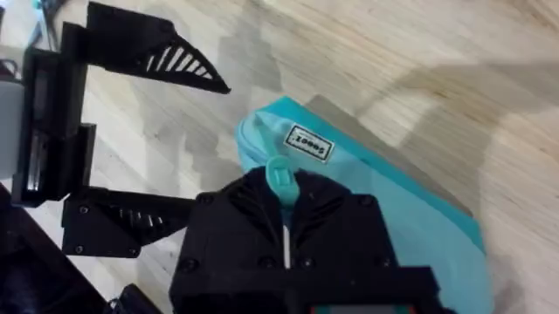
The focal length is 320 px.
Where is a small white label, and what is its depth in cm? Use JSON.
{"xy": [311, 143], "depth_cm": 22.6}
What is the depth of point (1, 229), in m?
2.188
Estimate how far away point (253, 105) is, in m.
0.360
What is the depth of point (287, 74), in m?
0.339
